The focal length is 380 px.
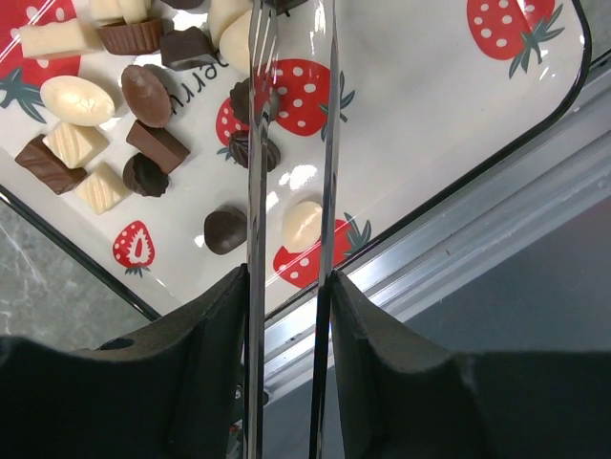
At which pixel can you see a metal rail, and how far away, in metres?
(459, 240), 0.295 metres

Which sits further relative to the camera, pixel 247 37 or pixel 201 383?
pixel 247 37

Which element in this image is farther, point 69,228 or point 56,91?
point 69,228

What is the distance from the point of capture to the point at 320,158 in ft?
0.85

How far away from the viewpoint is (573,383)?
0.107ft

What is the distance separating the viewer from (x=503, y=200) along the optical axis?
0.28 metres

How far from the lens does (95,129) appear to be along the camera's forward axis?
0.791 ft

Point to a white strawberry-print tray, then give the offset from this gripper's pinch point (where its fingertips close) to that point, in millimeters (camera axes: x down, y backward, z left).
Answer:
(448, 104), offset (-102, -97, -101)

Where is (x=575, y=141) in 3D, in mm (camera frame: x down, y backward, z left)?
(-65, -266, -195)

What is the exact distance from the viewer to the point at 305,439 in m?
0.38

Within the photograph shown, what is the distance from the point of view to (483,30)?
9.00 inches

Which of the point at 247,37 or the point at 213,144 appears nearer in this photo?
the point at 247,37

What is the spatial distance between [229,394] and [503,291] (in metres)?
0.28

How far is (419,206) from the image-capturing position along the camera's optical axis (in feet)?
0.88

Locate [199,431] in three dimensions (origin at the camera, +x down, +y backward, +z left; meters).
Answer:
(0.044, -0.082, 0.023)

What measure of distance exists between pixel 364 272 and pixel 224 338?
0.21 metres

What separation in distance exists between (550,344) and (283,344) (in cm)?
24.8

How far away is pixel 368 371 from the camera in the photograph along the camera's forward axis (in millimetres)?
65

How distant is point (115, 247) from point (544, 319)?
0.37 meters
